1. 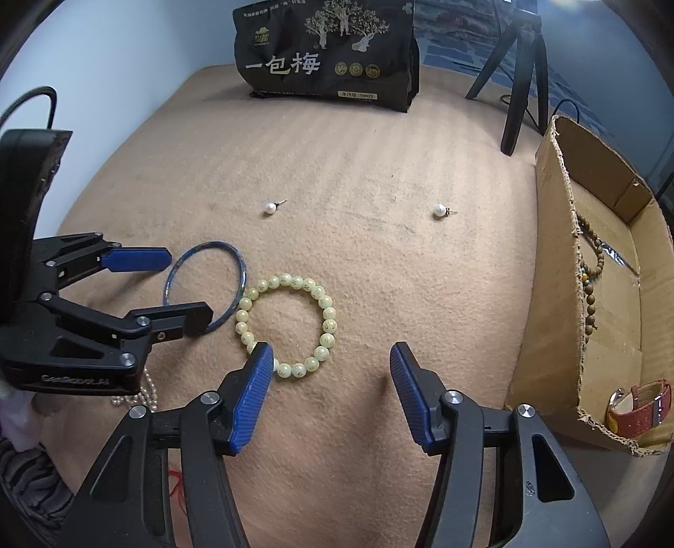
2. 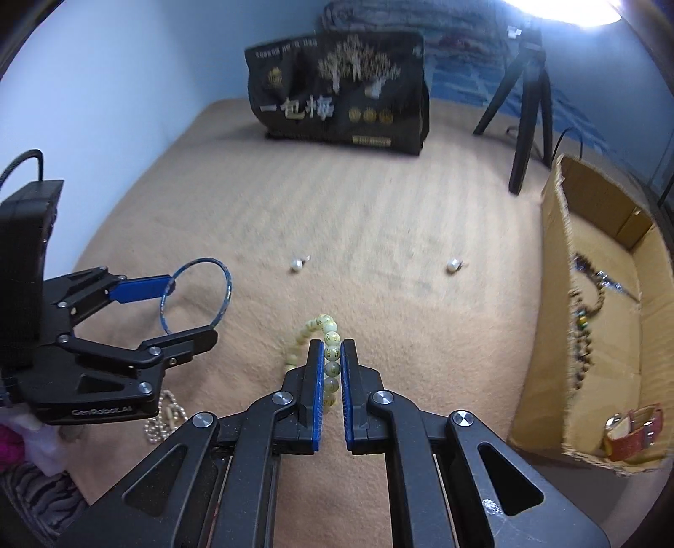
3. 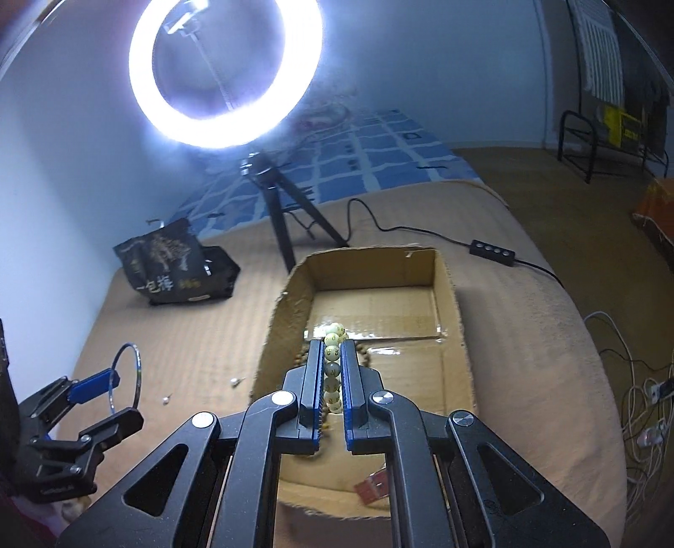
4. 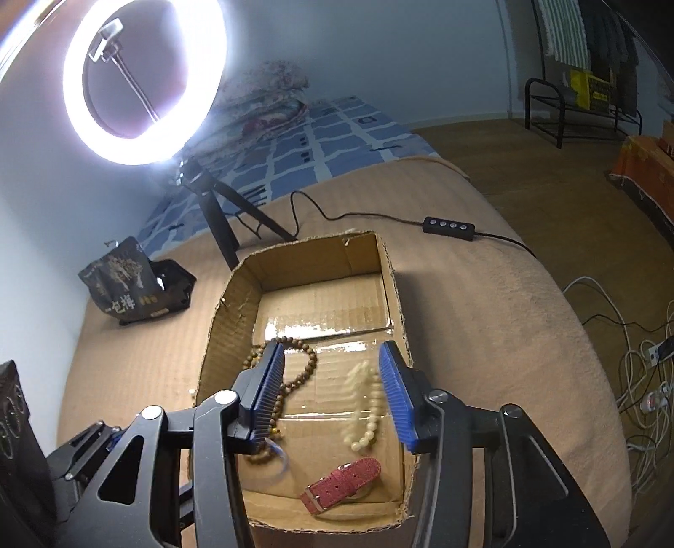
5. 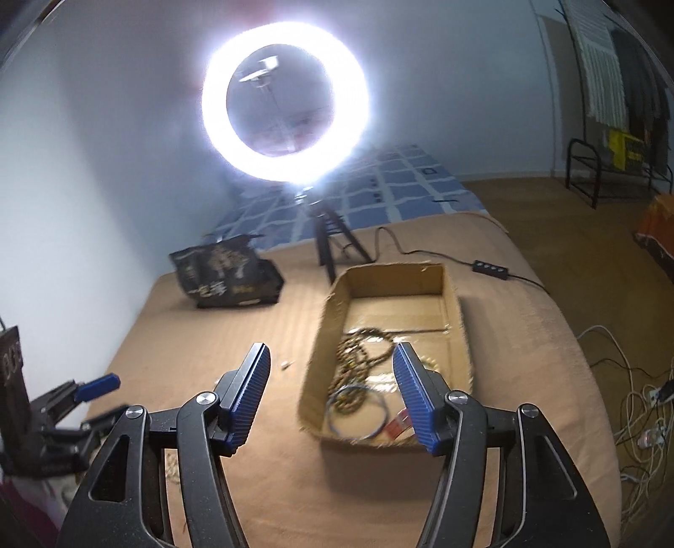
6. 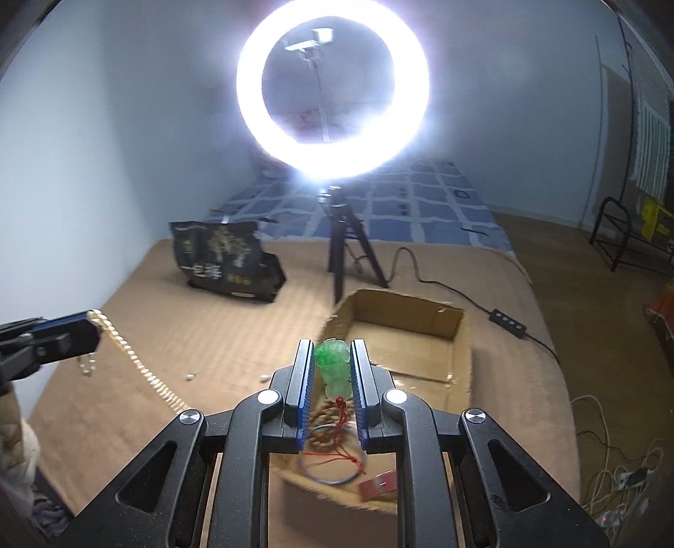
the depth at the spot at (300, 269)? about 52.4 centimetres
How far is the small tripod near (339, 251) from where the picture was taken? about 38.5 centimetres
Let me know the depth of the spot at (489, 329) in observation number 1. about 13.0 centimetres
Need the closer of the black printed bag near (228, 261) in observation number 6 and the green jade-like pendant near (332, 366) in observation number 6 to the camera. the green jade-like pendant
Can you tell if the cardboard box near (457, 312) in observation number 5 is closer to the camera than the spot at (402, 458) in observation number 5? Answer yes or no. no
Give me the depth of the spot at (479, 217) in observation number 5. about 55.2 centimetres
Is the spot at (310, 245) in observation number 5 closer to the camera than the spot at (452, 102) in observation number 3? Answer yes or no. yes
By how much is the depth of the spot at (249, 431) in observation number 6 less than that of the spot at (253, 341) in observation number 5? 37.1 centimetres
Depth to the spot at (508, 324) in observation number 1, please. about 12.9 centimetres
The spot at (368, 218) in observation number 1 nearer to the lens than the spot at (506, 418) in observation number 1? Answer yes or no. no
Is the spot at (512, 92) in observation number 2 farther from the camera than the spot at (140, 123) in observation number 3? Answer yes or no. no
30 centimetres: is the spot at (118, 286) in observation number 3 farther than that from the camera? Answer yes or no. yes
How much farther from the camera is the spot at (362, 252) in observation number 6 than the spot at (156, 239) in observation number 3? 21.6 centimetres
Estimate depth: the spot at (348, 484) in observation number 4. about 12.1 centimetres
